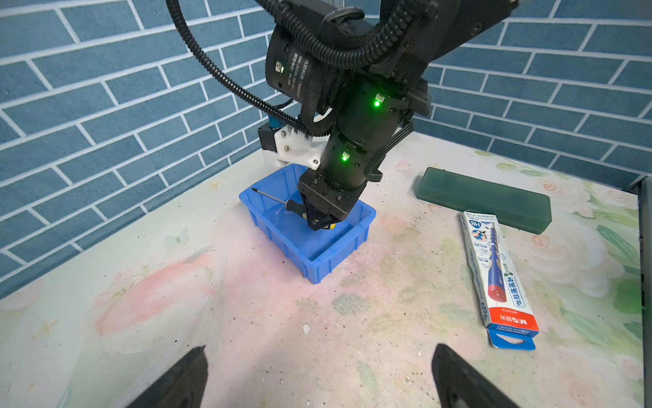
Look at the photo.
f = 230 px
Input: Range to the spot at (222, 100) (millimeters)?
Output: Maybe 514 mm.
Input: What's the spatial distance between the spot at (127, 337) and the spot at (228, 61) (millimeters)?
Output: About 502 mm, straight-line.
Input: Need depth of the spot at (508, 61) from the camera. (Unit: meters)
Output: It's 0.484 m away.
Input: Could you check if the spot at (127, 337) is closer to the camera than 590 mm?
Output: yes
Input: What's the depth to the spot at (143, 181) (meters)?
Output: Somewhere near 0.466 m.
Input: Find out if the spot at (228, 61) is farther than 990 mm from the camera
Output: no
